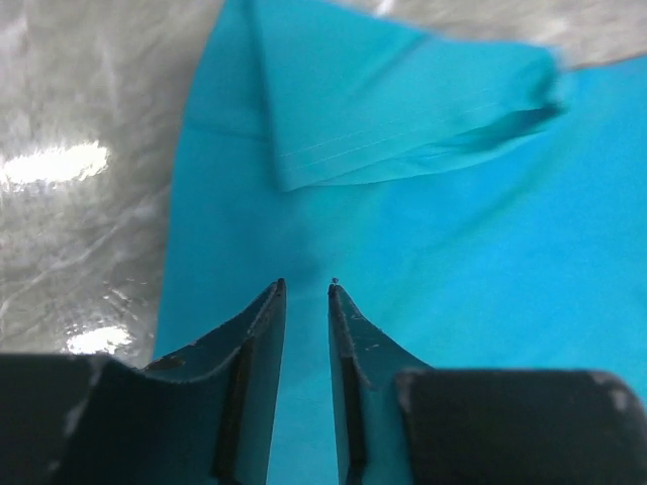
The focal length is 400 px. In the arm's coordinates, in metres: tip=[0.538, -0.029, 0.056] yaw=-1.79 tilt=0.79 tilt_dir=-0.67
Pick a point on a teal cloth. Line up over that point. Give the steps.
Teal cloth: pixel (459, 179)
Going straight down, the gripper lands at: (281, 272)
Gap right in the picture ~ 0.095 m
Gap up in the picture ~ 0.041 m
Picture right, in the arm's axes = (cos(yaw), sin(yaw)) = (cos(-1.79), sin(-1.79)) = (-0.217, -0.976)
Picture up, in the arm's axes = (-sin(yaw), cos(yaw)) = (0.976, -0.217)
Move = gap right * picture right + gap up * picture up = 0.095 * (-0.217, -0.976) + 0.041 * (0.976, -0.217) = (0.019, -0.102) m
Goal = tip + move = (0.538, -0.029) + (0.019, -0.102) = (0.557, -0.131) m
Distance to move = sqrt(0.019**2 + (-0.102)**2) = 0.104 m
Lined up to begin with (within 0.02 m)? 0.104 >= 0.02, so no
